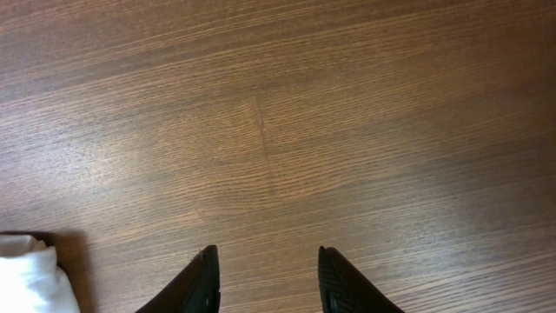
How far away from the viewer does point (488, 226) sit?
0.276 metres

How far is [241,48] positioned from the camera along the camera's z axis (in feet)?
0.823

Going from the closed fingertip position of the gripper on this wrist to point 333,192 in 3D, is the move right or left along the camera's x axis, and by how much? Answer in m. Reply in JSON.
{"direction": "right", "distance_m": 0.055}

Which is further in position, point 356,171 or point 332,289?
point 356,171

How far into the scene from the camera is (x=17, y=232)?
0.872 ft

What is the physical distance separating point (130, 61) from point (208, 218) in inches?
6.27

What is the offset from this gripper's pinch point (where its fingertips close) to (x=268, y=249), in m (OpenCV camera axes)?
(-0.006, 0.056, 0.178)

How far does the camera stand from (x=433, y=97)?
26.0 centimetres

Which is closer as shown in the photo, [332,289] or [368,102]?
[332,289]

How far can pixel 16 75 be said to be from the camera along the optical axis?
249 mm

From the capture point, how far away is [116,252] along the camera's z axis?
0.270m

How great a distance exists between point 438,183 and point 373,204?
2.59 inches

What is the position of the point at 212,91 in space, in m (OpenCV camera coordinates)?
(-0.057, -0.058, 0.255)

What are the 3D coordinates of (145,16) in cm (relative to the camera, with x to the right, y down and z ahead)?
(-11.4, -12.2, 24.6)

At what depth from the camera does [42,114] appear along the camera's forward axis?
0.253 meters

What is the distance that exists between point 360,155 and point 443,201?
0.312 feet

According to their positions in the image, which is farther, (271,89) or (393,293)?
(393,293)

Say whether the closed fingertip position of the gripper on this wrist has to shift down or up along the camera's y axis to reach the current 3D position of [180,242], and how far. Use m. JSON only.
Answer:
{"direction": "down", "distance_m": 0.048}

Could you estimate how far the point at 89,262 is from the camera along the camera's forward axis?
10.65 inches

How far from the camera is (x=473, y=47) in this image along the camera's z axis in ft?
0.838

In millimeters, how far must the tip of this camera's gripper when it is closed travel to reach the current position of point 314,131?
179

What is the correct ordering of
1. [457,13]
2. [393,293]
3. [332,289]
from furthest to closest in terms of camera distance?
1. [393,293]
2. [457,13]
3. [332,289]

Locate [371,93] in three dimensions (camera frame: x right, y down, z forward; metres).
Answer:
(0.088, -0.057, 0.258)

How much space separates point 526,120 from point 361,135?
0.158m

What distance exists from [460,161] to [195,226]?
0.260 meters

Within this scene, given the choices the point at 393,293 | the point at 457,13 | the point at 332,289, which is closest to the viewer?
the point at 332,289

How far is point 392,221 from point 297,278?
108mm
